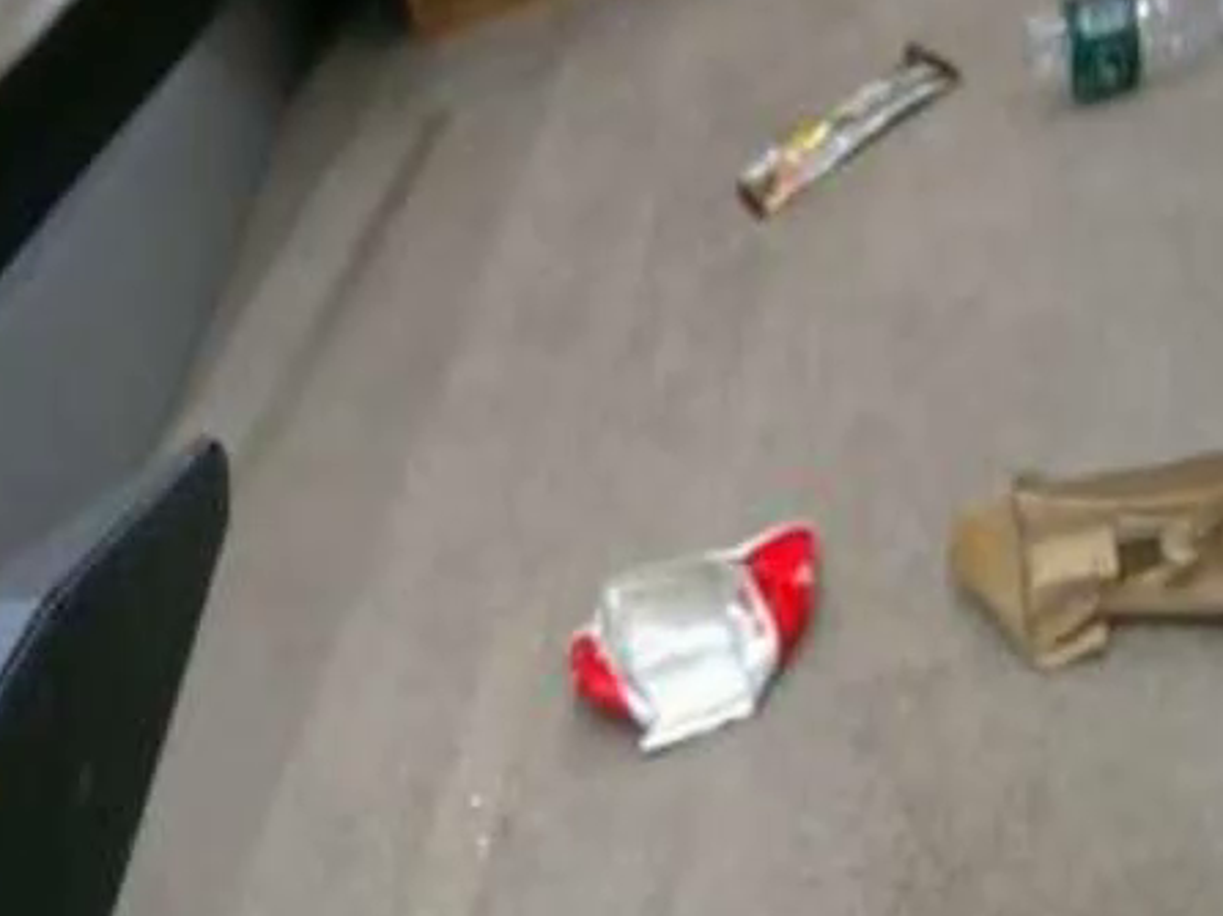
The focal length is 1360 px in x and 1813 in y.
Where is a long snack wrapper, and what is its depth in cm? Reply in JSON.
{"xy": [845, 127], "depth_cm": 120.0}
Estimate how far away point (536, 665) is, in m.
0.868
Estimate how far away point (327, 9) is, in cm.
207.0
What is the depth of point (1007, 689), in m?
0.713
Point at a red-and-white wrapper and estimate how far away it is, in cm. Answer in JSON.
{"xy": [695, 632], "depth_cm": 78.8}
